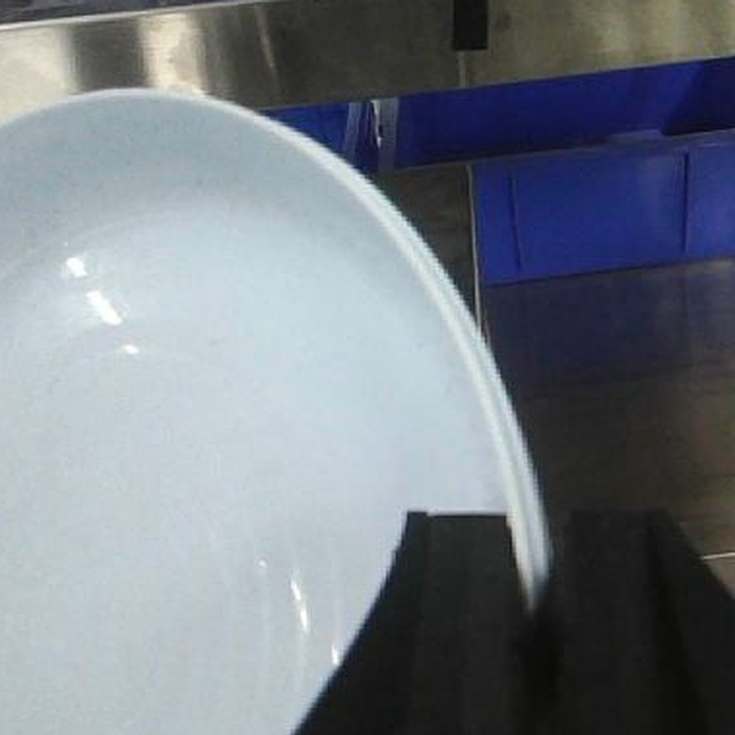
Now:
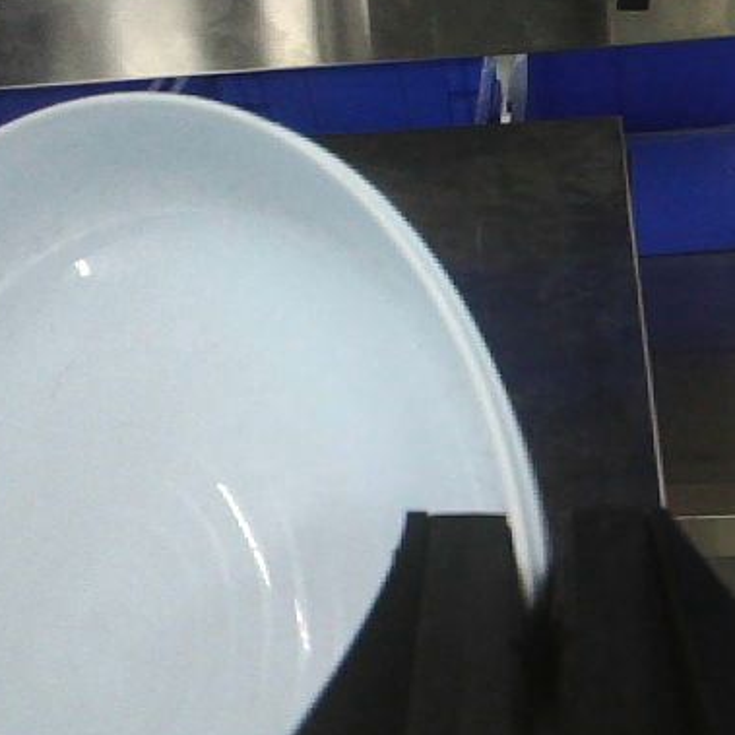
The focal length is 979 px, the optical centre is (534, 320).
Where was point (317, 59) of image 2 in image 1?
hidden
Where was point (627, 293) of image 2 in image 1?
hidden
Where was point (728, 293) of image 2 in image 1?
[621, 316]
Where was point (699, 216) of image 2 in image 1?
[586, 236]
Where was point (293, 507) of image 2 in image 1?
moved
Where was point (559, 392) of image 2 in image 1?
hidden
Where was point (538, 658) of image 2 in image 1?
on the gripper
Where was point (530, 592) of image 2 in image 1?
on the gripper
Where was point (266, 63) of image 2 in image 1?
hidden
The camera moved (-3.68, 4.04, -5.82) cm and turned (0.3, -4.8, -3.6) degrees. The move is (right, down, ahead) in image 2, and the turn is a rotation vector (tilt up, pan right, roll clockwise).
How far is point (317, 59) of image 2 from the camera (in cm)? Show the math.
In image 1: hidden, so can't triangulate
Depth ≈ 56.0 cm
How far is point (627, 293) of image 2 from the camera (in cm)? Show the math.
In image 1: hidden, so can't triangulate
Depth ≈ 45.4 cm
